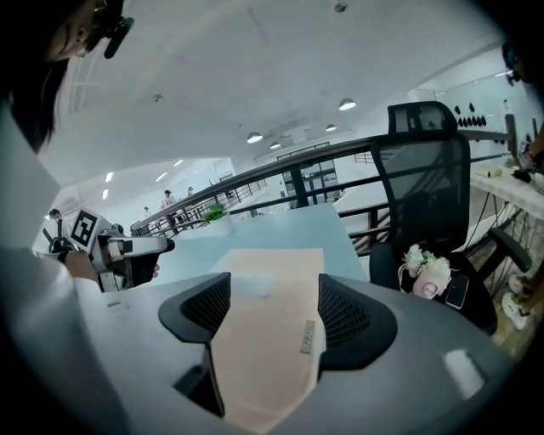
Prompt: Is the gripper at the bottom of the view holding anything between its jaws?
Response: No, its black jaws are open with nothing gripped between them.

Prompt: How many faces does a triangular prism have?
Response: Five

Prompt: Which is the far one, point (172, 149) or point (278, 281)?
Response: point (172, 149)

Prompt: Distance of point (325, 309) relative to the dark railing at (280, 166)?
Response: 68.2 centimeters

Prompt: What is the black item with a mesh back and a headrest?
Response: An office chair

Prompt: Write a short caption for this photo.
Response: Gripper view of a table in a bright indoor space

